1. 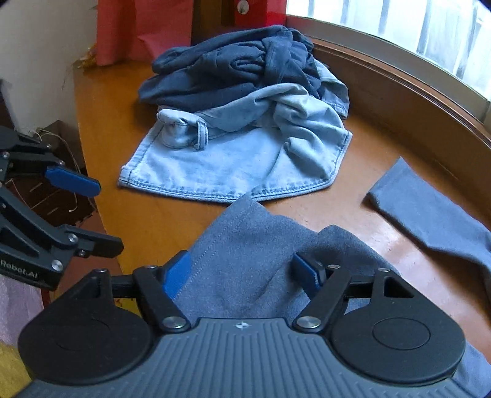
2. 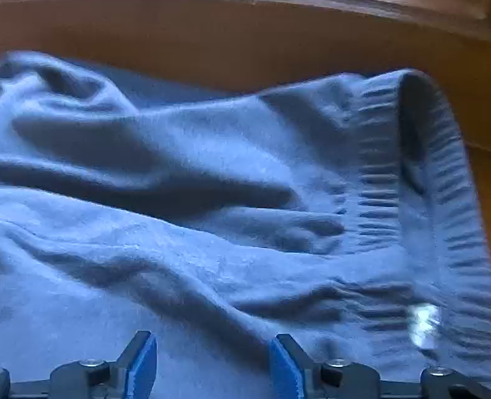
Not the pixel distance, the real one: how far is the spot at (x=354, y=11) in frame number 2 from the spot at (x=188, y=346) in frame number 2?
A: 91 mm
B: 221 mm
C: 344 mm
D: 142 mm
B: 221 mm
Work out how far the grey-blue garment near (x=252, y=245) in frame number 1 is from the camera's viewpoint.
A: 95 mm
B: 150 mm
B: 150 mm
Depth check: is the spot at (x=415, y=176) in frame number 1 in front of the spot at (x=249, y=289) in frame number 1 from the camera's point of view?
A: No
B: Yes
A: No
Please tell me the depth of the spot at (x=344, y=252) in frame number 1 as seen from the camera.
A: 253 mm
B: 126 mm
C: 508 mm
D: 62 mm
B: 126 mm
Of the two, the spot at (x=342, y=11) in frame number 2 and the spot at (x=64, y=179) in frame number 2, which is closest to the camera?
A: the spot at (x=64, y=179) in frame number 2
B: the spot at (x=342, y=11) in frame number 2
A: the spot at (x=64, y=179) in frame number 2
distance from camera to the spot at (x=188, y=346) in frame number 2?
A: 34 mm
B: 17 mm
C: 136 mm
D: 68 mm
C: 136 mm
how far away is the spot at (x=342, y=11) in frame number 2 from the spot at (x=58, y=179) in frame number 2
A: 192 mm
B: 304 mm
A: 192 mm
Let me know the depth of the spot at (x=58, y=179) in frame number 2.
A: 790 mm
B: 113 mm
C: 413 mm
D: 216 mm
D: 216 mm
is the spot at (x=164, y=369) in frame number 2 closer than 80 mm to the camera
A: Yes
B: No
B: No
